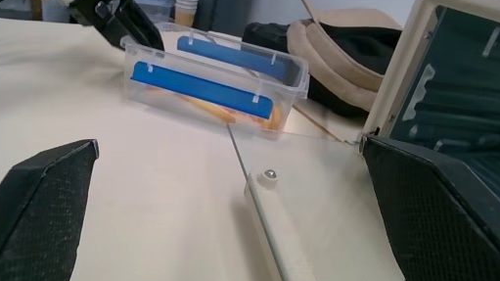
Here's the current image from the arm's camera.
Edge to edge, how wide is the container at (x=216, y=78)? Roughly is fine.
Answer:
Roughly 18 cm.
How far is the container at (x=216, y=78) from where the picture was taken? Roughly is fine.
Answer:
Estimated at 38 cm.
